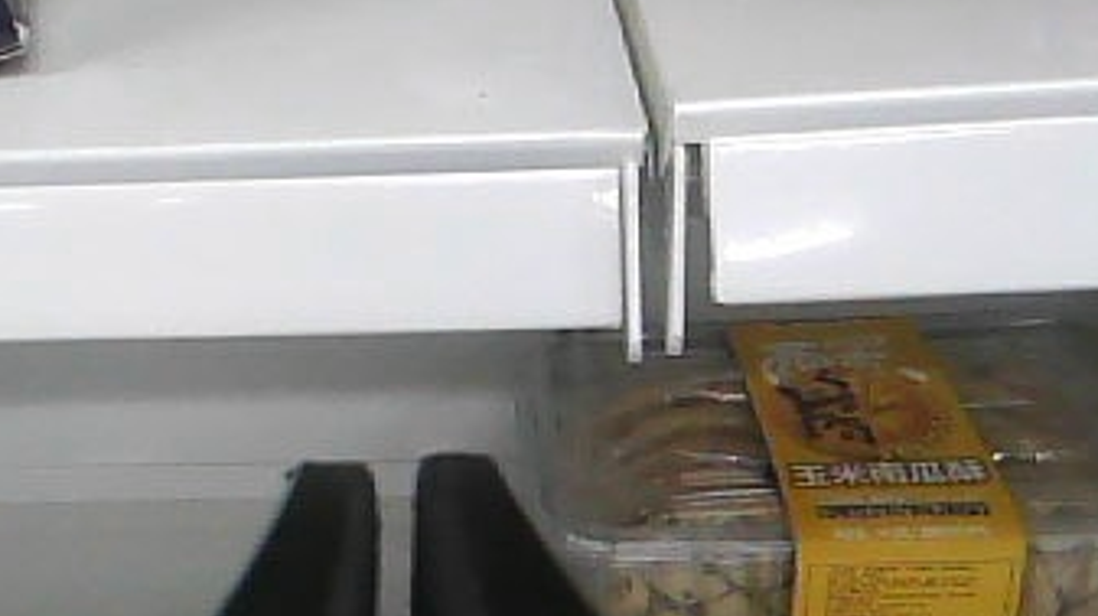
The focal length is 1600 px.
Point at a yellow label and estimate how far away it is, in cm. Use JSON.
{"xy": [910, 529], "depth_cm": 52.3}
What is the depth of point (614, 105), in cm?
30.2
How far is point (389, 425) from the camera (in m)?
0.712
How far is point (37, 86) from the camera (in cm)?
33.9
